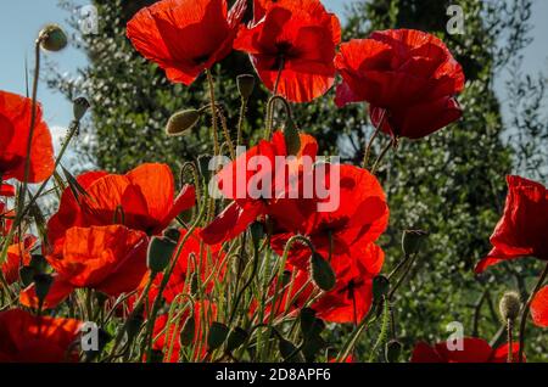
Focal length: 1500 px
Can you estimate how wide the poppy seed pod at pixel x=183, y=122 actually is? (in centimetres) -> Approximately 1 cm
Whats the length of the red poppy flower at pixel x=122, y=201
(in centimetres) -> Approximately 7 cm
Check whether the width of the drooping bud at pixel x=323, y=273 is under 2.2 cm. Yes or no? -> Yes
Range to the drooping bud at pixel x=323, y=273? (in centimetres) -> Approximately 67 cm
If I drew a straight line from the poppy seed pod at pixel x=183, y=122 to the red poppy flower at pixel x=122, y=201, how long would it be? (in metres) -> Approximately 0.07 m
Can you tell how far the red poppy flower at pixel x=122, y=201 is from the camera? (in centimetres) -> Approximately 75 cm
